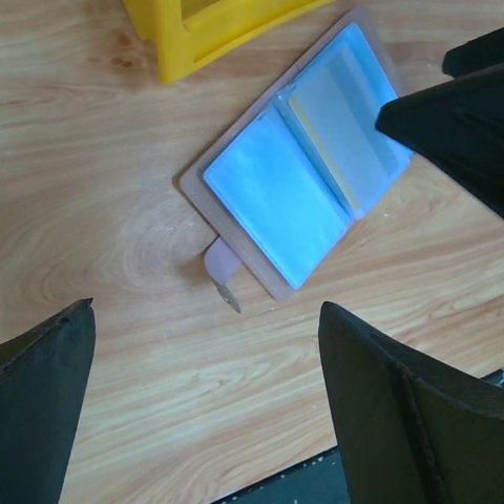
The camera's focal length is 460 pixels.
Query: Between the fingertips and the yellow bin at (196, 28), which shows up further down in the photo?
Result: the fingertips
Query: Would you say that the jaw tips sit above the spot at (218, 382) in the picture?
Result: yes
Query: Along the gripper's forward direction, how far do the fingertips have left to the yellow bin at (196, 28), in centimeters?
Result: 12.0
